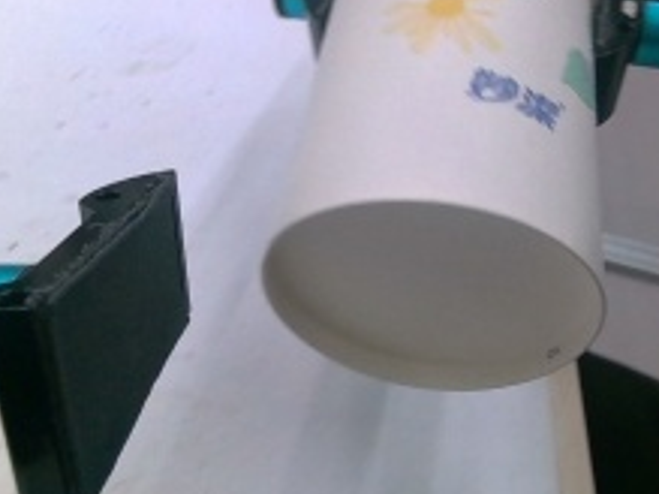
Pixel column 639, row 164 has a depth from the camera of 53 in.
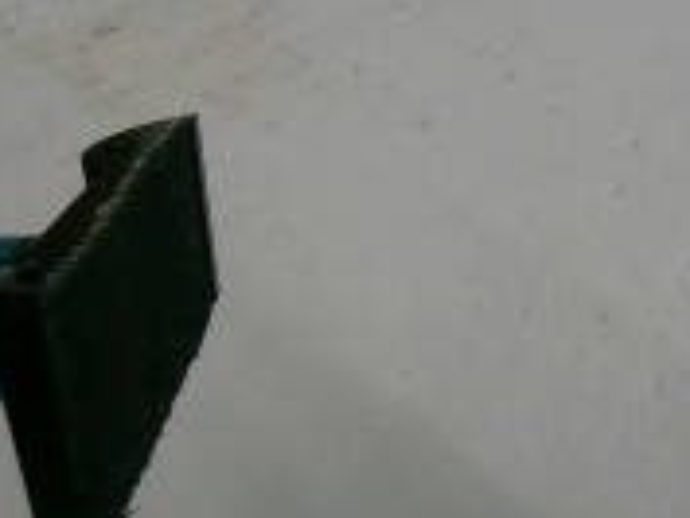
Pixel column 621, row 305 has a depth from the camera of 7 in.
